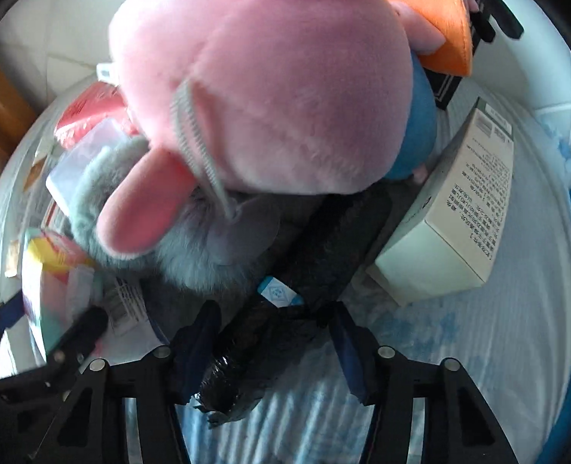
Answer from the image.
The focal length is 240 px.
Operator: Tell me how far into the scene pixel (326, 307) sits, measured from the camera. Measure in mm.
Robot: 108 millimeters
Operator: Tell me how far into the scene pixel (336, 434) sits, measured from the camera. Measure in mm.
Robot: 101 millimeters
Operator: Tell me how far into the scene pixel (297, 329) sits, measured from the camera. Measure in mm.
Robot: 102 millimeters
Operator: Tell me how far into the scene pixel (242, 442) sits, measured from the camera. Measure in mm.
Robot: 99 millimeters
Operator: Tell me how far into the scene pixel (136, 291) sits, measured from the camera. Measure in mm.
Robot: 120 millimeters
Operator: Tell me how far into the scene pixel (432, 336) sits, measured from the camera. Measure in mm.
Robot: 120 millimeters
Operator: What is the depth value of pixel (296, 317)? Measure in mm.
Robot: 100 millimeters
